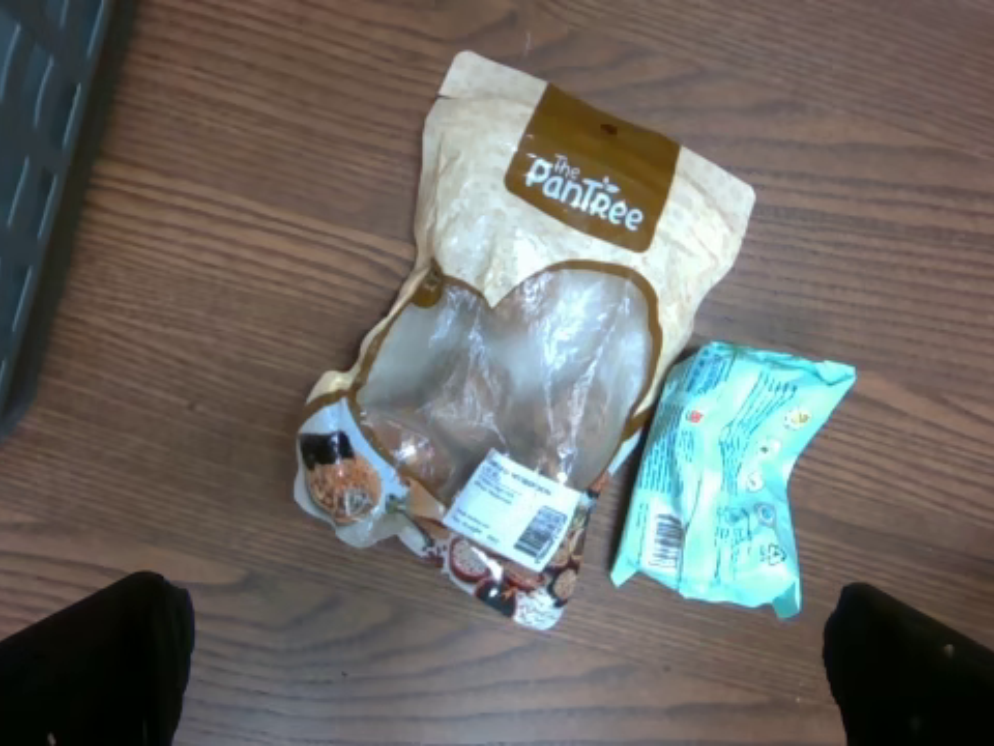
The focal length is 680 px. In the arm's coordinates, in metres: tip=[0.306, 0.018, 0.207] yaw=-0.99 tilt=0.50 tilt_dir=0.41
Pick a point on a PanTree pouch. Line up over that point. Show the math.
PanTree pouch: at (466, 436)
Where the gripper would land: (457, 473)
Gap right in the picture: about 0.003 m
Gap up in the picture: about 0.016 m
Picture right, in the arm's axes = (cos(yaw), sin(yaw)) = (cos(-0.99), sin(-0.99)) = (0.549, -0.836)
Picture up, in the arm's axes = (-sin(yaw), cos(yaw)) = (0.836, 0.549)
Move = gap right * picture right + gap up * picture up = 0.003 * (0.549, -0.836) + 0.016 * (0.836, 0.549) = (0.015, 0.006) m
Target = tip + move = (0.306, 0.018) + (0.015, 0.006) = (0.321, 0.024) m
Length of the move = sqrt(0.015^2 + 0.006^2) = 0.016 m
Lined up to begin with (within 0.02 m)? 0.016 < 0.02, so yes
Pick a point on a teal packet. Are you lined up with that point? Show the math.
Teal packet: at (752, 400)
Where the gripper would land: (457, 473)
Gap right in the picture: about 0.125 m
Gap up in the picture: about 0.032 m
Picture right, in the arm's axes = (cos(yaw), sin(yaw)) = (cos(-0.99), sin(-0.99)) = (0.549, -0.836)
Picture up, in the arm's axes = (-sin(yaw), cos(yaw)) = (0.836, 0.549)
Move = gap right * picture right + gap up * picture up = 0.125 * (0.549, -0.836) + 0.032 * (0.836, 0.549) = (0.095, -0.087) m
Target = tip + move = (0.306, 0.018) + (0.095, -0.087) = (0.401, -0.069) m
Length of the move = sqrt(0.095^2 + (-0.087)^2) = 0.129 m
Lined up (within 0.02 m)? 0.129 >= 0.02, so no
